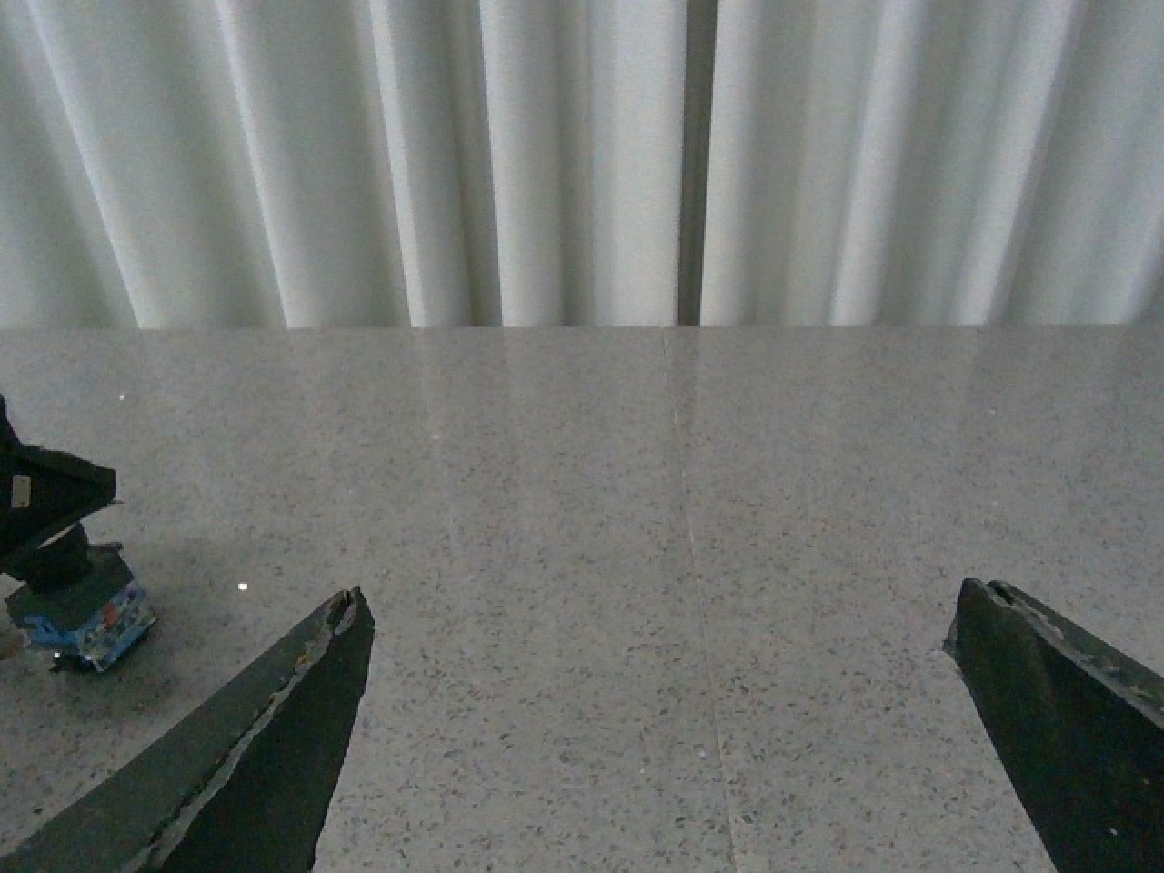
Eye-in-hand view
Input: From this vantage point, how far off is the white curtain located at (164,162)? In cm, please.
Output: 60.7
